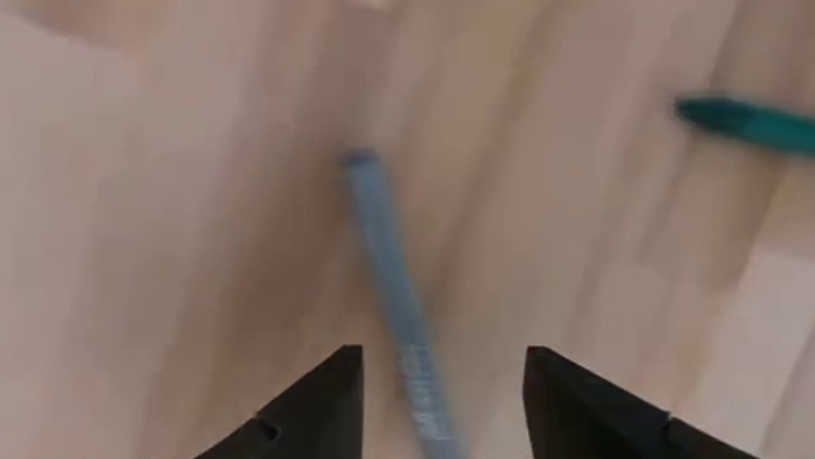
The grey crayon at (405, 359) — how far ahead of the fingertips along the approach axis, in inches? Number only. 0.4
